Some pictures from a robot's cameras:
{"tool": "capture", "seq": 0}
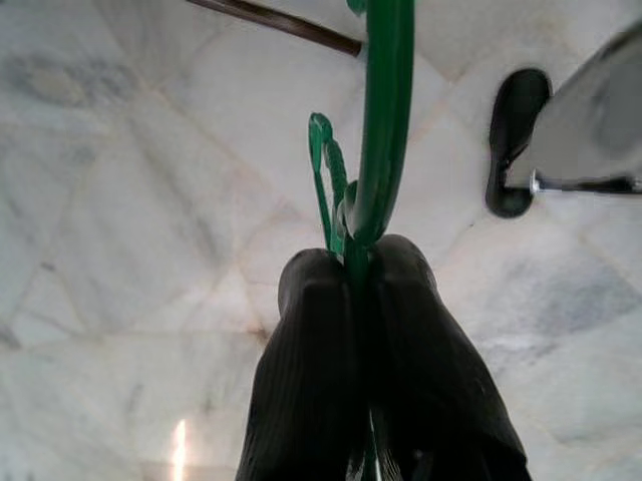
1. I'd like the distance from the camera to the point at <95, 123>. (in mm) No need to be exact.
Estimated at 702 millimeters.
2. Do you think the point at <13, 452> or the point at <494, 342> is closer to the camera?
The point at <494, 342> is closer to the camera.
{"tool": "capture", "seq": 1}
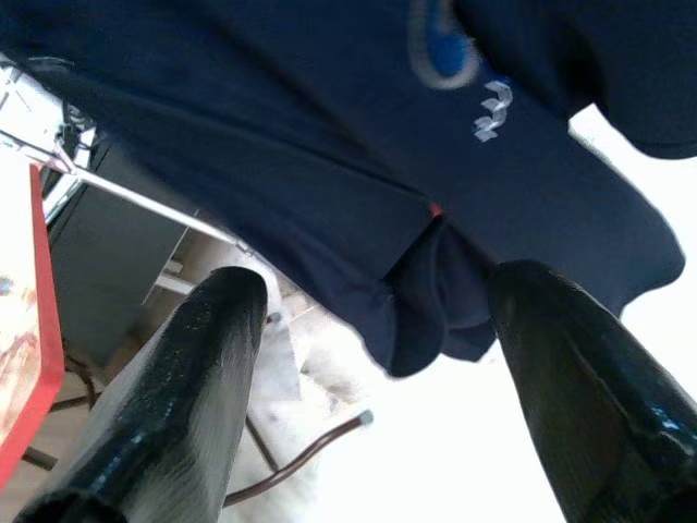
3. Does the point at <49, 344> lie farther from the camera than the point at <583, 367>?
yes
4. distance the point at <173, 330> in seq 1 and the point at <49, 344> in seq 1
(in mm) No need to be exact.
I get 505 millimeters.
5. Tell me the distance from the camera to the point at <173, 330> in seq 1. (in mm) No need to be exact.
Maybe 69 millimeters.
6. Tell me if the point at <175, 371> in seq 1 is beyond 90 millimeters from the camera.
no
